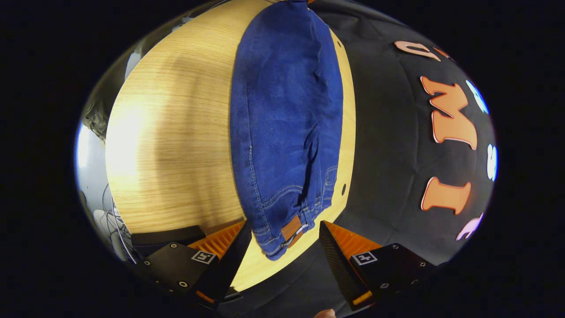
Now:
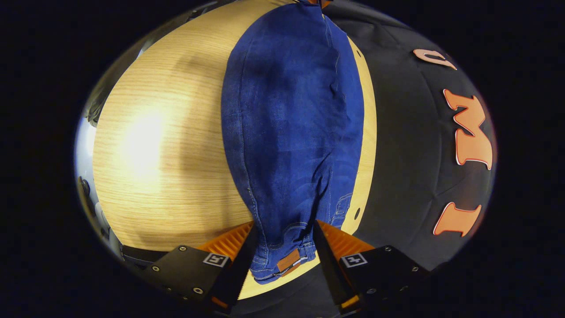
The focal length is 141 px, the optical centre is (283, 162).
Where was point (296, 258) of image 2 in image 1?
[298, 226]
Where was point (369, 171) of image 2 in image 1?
[350, 149]
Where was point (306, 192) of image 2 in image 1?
[299, 157]
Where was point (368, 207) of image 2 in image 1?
[353, 185]
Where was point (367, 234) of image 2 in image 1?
[356, 211]
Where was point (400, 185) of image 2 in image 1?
[381, 162]
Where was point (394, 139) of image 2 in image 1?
[372, 120]
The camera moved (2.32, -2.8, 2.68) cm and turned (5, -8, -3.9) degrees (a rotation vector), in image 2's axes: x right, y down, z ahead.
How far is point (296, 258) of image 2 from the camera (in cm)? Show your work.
Same point in image 1: (298, 226)
Lens distortion: too large to triangulate
Estimated depth ≈ 17.0 cm
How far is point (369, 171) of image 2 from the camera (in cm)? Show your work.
Same point in image 1: (350, 149)
Lens distortion: too large to triangulate
Estimated depth ≈ 43.7 cm
